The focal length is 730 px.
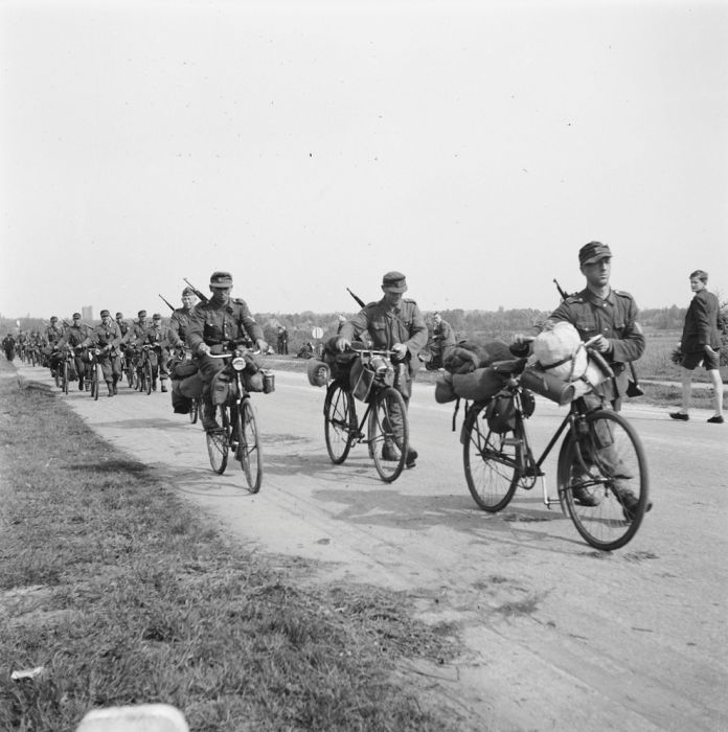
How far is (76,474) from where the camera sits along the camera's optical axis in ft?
25.7

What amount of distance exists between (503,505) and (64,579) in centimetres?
324

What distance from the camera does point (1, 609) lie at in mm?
3918

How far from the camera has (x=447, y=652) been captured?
11.1 ft

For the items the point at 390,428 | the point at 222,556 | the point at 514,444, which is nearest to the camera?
the point at 222,556

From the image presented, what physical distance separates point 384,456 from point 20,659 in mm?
4568

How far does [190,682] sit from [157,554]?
1.89 m

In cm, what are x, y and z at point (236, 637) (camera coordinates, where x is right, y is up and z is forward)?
(-60, -128, 342)

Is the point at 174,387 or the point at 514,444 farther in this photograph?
the point at 174,387

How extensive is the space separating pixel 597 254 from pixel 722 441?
451cm

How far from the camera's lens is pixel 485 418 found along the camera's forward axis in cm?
585

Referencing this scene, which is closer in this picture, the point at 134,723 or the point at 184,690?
the point at 134,723

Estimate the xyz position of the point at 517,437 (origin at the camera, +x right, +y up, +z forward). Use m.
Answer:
(1.19, -0.56, 5.65)

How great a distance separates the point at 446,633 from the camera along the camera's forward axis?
3.58 meters

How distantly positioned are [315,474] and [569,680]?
4850 mm

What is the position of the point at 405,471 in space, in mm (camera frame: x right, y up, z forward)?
(435, -1108, 7648)

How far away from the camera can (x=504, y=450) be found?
18.9 ft

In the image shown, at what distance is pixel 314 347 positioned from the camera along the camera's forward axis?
3859 centimetres

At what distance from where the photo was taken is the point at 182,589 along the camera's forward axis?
410cm

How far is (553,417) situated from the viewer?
11375 millimetres

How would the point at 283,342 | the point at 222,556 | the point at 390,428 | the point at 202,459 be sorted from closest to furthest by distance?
the point at 222,556 → the point at 390,428 → the point at 202,459 → the point at 283,342

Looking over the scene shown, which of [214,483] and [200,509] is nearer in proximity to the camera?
[200,509]

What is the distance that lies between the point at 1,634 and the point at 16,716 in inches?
34.8
